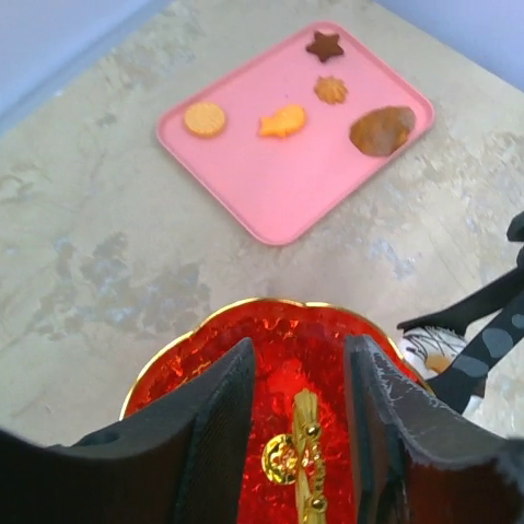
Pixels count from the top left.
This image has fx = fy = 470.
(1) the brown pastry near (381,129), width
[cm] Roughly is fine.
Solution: 6
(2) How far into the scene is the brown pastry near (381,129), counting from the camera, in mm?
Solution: 576
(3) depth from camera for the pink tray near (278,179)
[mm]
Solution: 553
